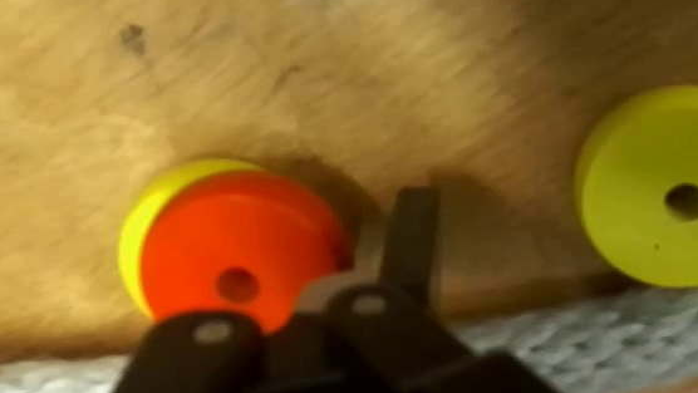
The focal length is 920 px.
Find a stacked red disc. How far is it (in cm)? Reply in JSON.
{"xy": [242, 256], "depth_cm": 15.4}
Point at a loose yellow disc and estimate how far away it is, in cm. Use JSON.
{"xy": [669, 225], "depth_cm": 16.1}
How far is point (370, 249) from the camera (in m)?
0.176
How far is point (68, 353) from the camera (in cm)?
18.8
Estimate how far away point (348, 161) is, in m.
0.169
